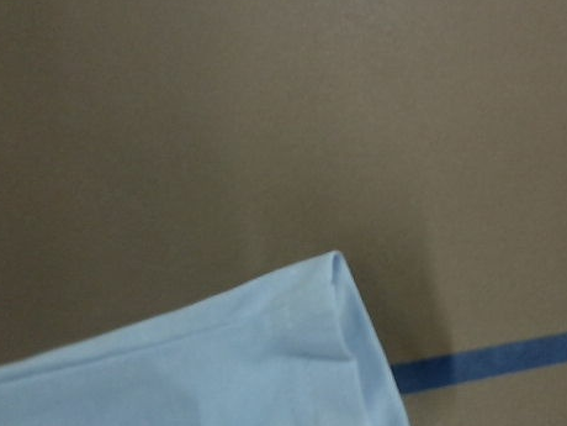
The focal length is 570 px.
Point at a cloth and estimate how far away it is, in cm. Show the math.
Pixel: (264, 379)
Endpoints: (9, 364), (387, 364)
Apparent span = 387 - 9 = 378 px
Actual span ≈ 10.5 cm
Depth = focal length × actual span / apparent span = 570 × 10.5 / 378 = 15.8 cm
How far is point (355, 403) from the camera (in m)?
0.167
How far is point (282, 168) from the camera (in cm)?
17.4
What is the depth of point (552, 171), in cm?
19.6
